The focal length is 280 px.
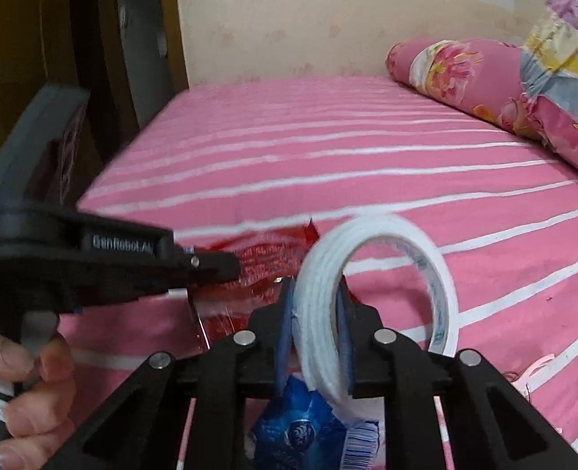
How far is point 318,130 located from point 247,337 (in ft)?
1.34

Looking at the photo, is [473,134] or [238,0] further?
[238,0]

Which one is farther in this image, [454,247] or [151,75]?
[151,75]

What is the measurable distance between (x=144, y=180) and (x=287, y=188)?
21.9 cm

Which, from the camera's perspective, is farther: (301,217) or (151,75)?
(151,75)

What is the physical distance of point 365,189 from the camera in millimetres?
278

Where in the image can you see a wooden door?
[22, 66]

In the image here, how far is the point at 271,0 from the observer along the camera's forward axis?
38.16 inches

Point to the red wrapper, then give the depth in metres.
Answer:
(268, 254), 0.187 metres

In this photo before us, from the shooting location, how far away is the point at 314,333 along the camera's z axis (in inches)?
4.12

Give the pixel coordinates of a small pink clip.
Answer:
[532,370]

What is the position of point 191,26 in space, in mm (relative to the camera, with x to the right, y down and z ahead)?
(-503, -993, 1004)

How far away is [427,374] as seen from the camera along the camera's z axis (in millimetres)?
61

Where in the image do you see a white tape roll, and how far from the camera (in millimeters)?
[371,229], 126 millimeters

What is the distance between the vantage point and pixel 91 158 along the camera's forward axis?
1.47 metres

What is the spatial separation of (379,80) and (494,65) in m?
0.53

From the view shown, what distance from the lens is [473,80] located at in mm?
456

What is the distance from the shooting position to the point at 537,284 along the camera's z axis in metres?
0.15

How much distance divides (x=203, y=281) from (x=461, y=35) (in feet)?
6.08

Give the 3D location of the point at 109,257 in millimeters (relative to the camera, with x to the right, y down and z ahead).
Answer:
(-61, 8, 79)

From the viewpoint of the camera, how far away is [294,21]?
1052 mm
